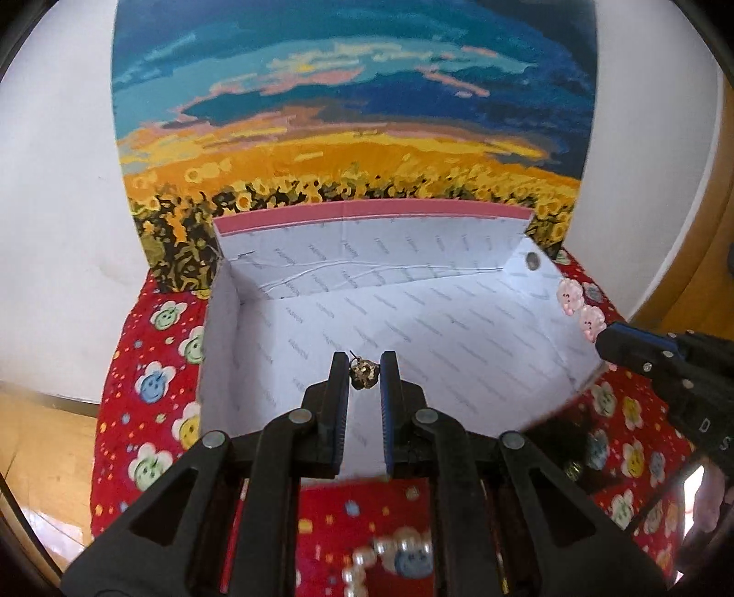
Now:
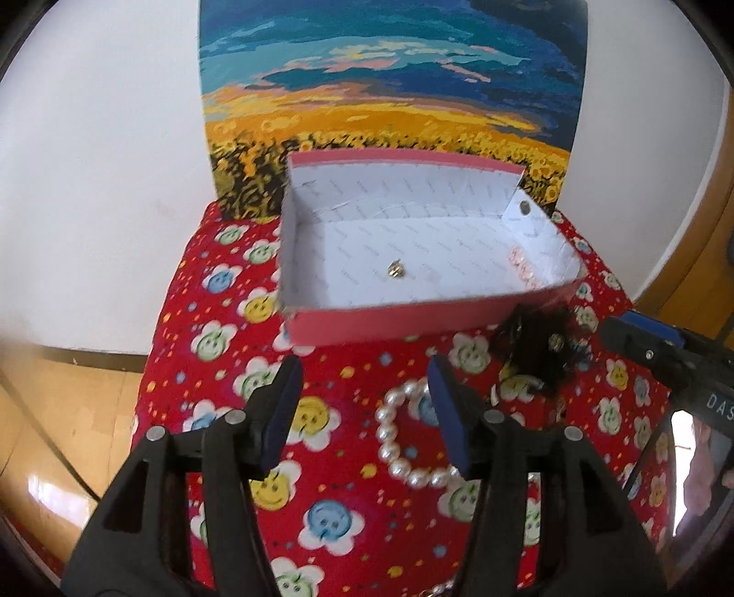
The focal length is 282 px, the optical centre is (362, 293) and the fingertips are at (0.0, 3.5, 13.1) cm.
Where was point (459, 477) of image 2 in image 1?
out of view
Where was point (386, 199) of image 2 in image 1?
[353, 265]
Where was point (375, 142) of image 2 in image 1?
[336, 188]
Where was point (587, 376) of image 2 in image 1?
[602, 474]
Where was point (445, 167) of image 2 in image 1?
[430, 219]
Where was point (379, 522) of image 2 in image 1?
out of view
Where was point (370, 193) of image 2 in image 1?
[331, 260]
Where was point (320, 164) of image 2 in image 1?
[259, 229]
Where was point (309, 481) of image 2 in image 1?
out of view
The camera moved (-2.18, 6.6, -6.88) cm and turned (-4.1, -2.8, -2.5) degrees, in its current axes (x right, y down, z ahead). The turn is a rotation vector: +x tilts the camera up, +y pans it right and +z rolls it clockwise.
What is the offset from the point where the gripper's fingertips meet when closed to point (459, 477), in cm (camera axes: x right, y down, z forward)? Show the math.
In image 1: out of view, so can't triangulate
Estimated depth: about 14.8 cm
Right of the camera: about 6.4 cm
Down from the camera: about 12.1 cm
Offset = (right, down, depth) - fingertips = (6.4, 12.1, 14.8) - (0.0, 3.5, 13.1) = (6.4, 8.6, 1.7) cm
Is that point where the fingertips would close? no
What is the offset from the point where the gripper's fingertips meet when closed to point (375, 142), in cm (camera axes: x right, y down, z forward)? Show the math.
In image 1: (336, 188)
Lens distortion: too large to triangulate
Estimated depth: about 28.4 cm
Right of the camera: about 1.5 cm
Down from the camera: about -16.8 cm
Offset = (right, down, depth) - fingertips = (1.5, -16.8, 28.4) - (0.0, 3.5, 13.1) = (1.5, -20.3, 15.3) cm
Is that point where the fingertips would close? no
